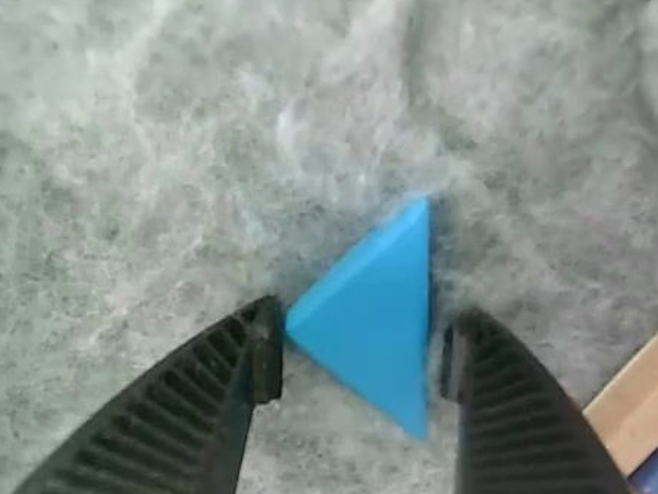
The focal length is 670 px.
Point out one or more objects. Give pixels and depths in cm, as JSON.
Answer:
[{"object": "light blue triangle", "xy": [373, 303], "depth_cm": 11.5}]

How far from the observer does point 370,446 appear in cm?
13.4

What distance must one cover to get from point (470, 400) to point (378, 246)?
2.8cm

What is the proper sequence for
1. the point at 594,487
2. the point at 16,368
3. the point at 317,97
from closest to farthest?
the point at 594,487 → the point at 317,97 → the point at 16,368

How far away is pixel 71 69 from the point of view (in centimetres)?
10.5

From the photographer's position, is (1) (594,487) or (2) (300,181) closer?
(1) (594,487)

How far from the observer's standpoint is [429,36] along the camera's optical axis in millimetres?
103

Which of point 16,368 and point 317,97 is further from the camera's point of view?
point 16,368

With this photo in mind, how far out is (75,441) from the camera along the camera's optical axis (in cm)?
8.8

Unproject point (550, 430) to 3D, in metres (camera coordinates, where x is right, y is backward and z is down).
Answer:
(0.030, -0.095, 0.025)

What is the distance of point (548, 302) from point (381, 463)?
0.05 meters

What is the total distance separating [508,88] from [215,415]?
67 millimetres

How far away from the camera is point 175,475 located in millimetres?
86

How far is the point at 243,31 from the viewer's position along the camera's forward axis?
0.10m

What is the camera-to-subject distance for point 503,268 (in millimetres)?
118

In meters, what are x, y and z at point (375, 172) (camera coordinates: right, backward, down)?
(0.008, -0.111, -0.012)

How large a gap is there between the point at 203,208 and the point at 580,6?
68 millimetres

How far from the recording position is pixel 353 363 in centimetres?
12.0
